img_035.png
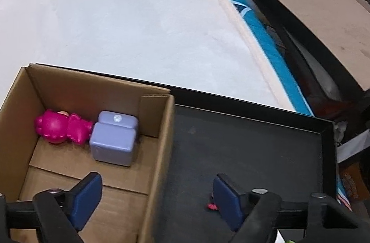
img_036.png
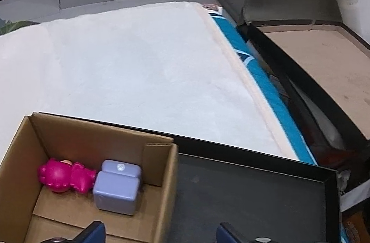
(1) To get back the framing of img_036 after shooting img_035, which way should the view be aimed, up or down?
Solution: Up.
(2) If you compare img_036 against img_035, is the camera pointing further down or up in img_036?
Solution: Up.
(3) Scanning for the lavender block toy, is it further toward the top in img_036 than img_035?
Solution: No.
